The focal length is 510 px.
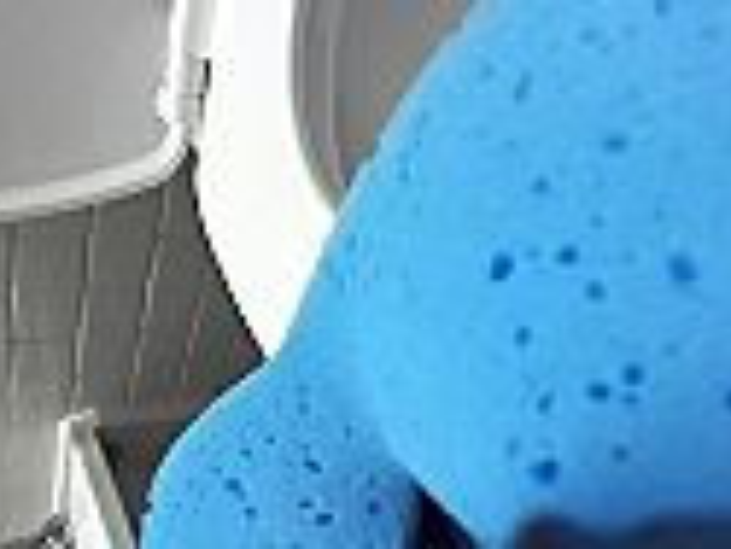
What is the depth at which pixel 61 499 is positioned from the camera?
848mm

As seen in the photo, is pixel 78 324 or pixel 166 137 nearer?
pixel 166 137

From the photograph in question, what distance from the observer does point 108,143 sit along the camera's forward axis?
31.0 cm

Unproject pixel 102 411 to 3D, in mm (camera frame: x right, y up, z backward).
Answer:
(-420, -220, -829)

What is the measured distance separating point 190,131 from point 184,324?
56.0 centimetres

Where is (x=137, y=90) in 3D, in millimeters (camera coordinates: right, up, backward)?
(-134, 109, -306)

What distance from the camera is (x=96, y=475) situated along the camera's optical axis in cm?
73.2

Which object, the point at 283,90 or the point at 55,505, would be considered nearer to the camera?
the point at 283,90

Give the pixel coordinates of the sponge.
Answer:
(611, 265)

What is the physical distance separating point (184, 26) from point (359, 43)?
10.0 cm

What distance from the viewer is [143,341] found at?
2.625 ft

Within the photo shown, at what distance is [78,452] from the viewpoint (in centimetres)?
75.6

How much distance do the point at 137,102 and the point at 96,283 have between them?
18.36 inches

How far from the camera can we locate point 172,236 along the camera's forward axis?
72.3cm

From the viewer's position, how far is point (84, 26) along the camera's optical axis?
28.3 centimetres

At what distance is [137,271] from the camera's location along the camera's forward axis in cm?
72.4

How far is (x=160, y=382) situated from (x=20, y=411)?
0.196 metres
